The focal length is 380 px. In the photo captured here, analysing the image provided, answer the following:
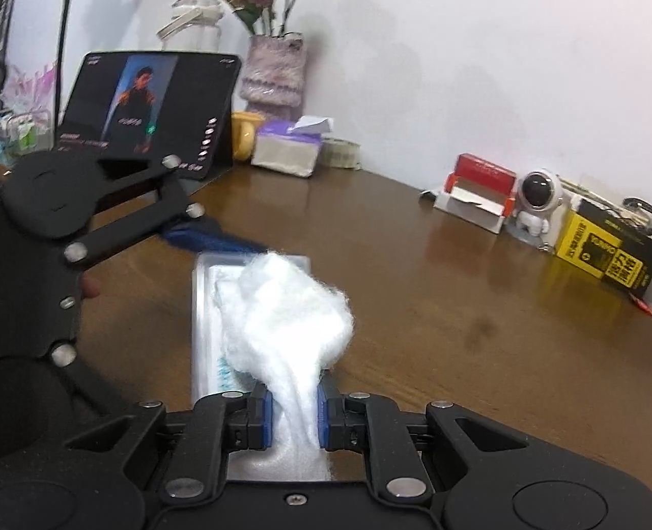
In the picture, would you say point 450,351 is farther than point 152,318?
Yes

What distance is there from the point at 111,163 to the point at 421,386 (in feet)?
0.718

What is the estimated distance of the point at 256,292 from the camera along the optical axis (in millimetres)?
148

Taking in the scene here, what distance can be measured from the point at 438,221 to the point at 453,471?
20.75 inches

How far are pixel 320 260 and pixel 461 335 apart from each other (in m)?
0.147

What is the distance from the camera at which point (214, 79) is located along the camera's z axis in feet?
1.567

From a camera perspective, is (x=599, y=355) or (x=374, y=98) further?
(x=374, y=98)

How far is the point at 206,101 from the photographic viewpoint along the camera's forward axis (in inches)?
18.85

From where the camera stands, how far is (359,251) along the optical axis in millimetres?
395

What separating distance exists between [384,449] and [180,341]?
186mm

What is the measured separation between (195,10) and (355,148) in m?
0.408

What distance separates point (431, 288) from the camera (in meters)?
0.358

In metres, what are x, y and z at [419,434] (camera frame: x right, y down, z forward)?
(0.024, 0.042, 0.087)

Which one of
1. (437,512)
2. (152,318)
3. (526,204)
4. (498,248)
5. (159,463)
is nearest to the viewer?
(437,512)

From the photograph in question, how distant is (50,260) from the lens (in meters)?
0.111

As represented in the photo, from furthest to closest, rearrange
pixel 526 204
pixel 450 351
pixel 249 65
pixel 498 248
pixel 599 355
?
pixel 249 65
pixel 526 204
pixel 498 248
pixel 599 355
pixel 450 351

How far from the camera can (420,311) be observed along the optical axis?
315 millimetres

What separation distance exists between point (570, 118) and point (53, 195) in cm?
74.7

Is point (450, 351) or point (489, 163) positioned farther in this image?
point (489, 163)

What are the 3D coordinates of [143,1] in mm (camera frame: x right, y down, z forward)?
(-591, -914, 944)

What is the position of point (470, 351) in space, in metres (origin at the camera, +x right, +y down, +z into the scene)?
(0.116, 0.066, 0.280)

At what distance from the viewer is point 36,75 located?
54.46 inches

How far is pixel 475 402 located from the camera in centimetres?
22.8
